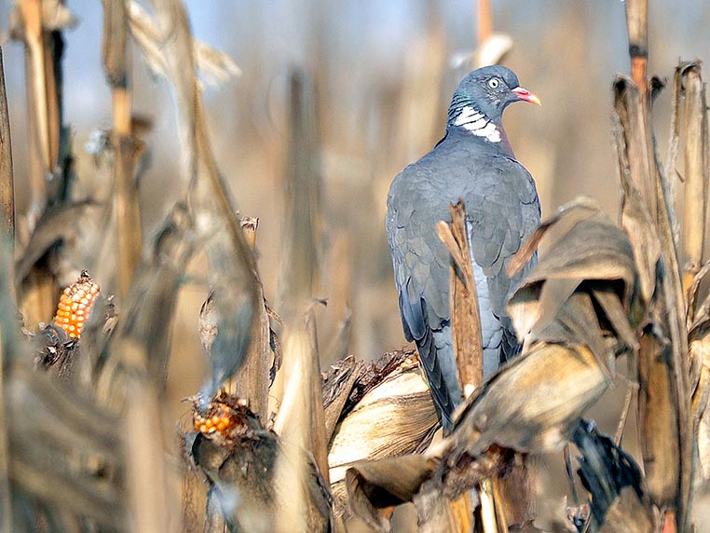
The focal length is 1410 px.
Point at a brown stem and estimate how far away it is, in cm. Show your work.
Location: (695, 172)
Edge pixels: (686, 292), (697, 62)
Span in the image = √((697 - 686)² + (292 - 62)²) = 230 px
True span ≈ 19.5 cm
Distance = focal length · true span / span in the image = 1410 · 19.5 / 230 = 119.5 cm
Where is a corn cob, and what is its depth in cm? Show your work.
Location: (76, 305)
Edge pixels: (65, 332), (88, 274)
Span in the image = √((88 - 65)² + (332 - 274)²) = 62 px
True span ≈ 5.7 cm
Distance = focal length · true span / span in the image = 1410 · 5.7 / 62 = 129.6 cm
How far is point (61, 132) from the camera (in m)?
1.346
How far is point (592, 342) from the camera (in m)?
0.982
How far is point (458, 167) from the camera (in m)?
1.782
